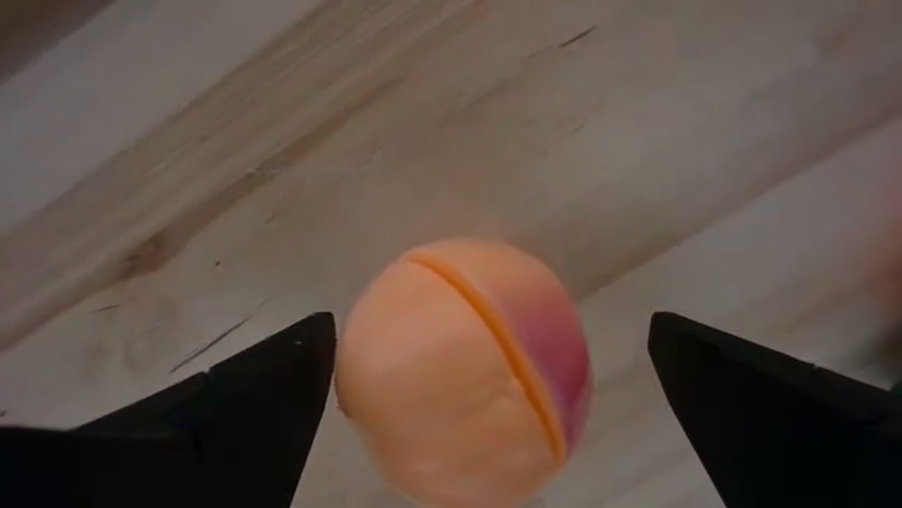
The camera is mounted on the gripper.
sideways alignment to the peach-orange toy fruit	0.8 cm left.
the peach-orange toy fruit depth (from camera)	9.8 cm.
